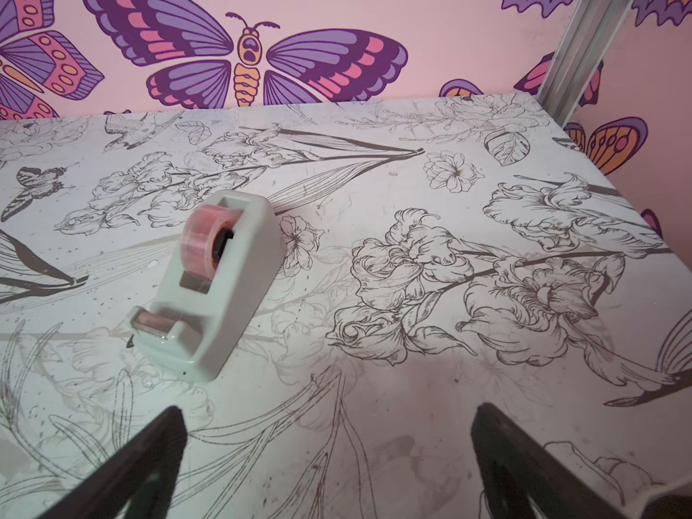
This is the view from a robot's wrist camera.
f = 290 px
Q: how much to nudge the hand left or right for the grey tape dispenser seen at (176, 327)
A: left by 82 mm
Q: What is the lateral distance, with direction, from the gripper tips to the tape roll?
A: left by 72 mm
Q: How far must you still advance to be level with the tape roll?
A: about 103 mm
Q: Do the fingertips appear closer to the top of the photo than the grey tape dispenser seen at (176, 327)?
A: no
